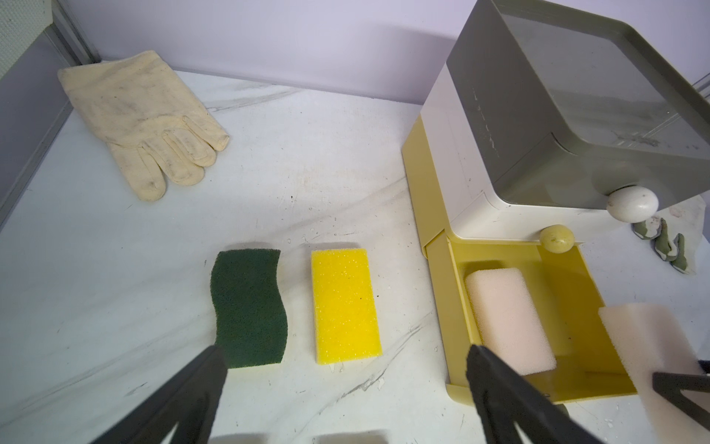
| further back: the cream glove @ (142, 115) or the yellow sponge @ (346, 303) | The cream glove. |
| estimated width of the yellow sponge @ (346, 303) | 6.9cm. |
